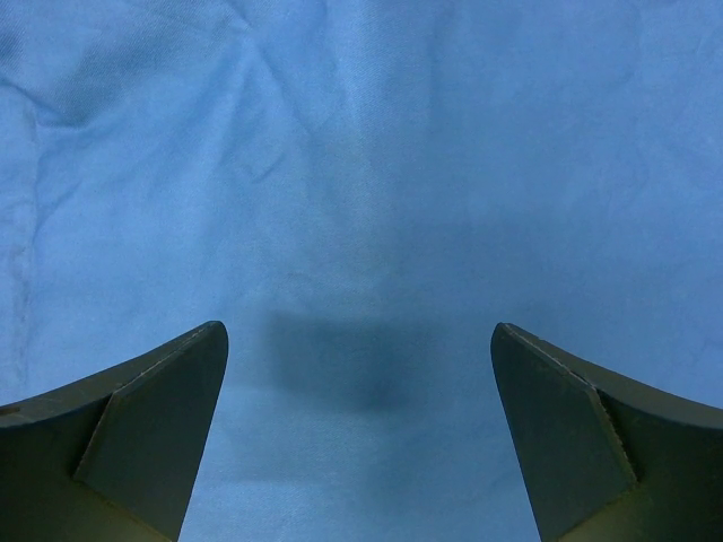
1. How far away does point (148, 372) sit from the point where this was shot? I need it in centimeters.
Approximately 9.8 cm.
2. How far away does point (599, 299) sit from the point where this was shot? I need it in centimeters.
Approximately 19.3 cm.
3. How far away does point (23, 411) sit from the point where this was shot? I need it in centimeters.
Approximately 7.4 cm.
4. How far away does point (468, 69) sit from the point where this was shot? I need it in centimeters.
Approximately 18.2 cm.
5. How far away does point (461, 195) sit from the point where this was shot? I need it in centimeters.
Approximately 18.8 cm.
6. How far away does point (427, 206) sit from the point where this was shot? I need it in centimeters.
Approximately 18.7 cm.
